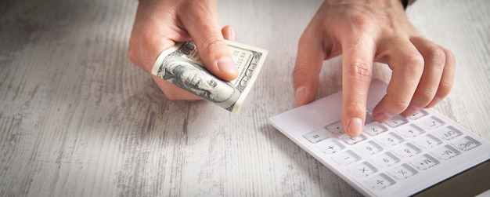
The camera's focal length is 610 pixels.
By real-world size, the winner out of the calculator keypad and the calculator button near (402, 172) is the calculator keypad.
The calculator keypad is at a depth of 429 mm.
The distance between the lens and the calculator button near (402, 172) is 408 mm.
